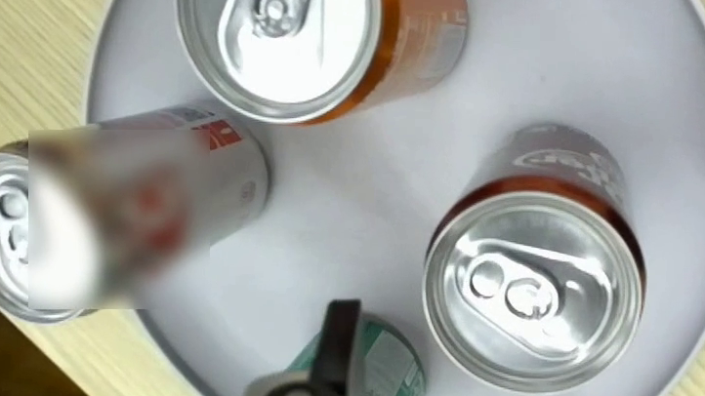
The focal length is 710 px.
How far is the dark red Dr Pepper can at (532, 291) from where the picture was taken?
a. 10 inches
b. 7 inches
b
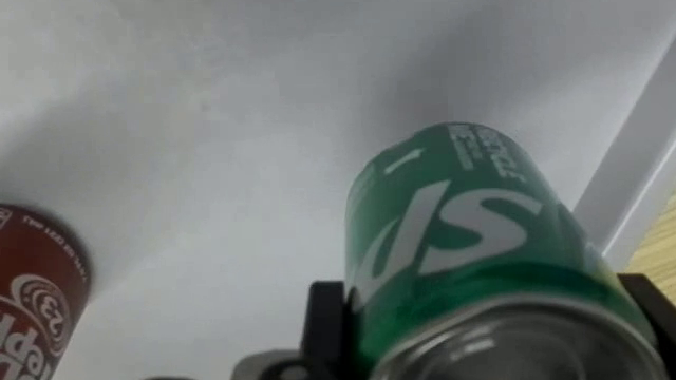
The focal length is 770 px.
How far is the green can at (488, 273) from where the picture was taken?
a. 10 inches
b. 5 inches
b
